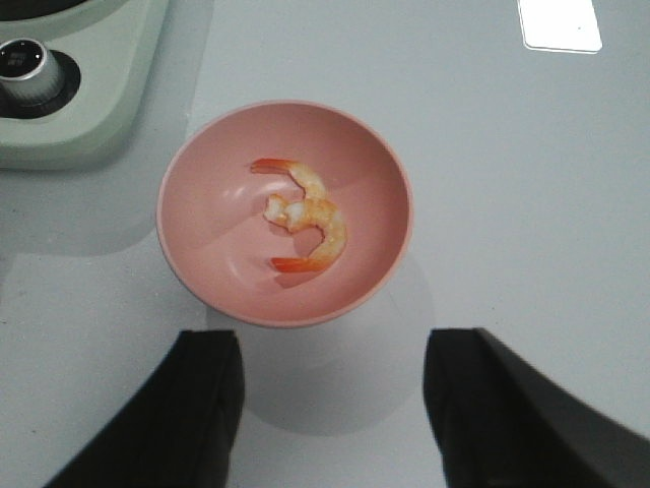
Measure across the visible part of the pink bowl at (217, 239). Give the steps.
True size ≈ 13.5 cm
Edges: (157, 214), (411, 214)
Apparent size = 411 - 157 = 254 px
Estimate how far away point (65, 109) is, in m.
0.29
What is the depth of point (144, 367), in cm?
28.6
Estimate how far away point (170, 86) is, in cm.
37.5
